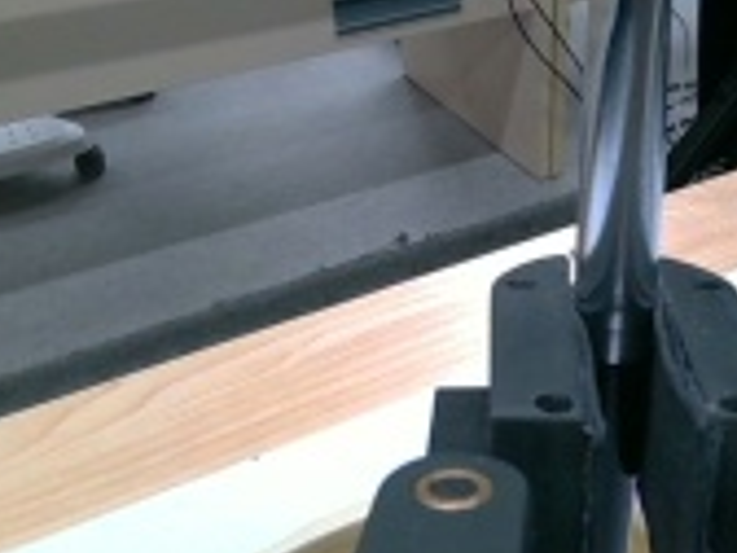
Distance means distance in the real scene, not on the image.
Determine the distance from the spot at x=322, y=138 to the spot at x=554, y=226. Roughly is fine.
Roughly 56 cm

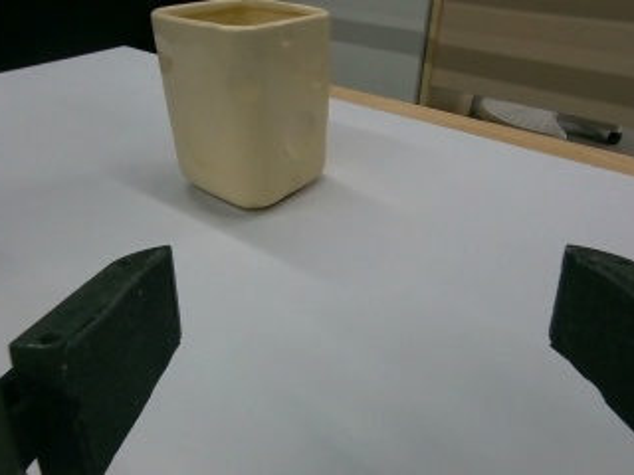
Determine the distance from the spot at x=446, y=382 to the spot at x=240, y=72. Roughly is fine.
Roughly 18 cm

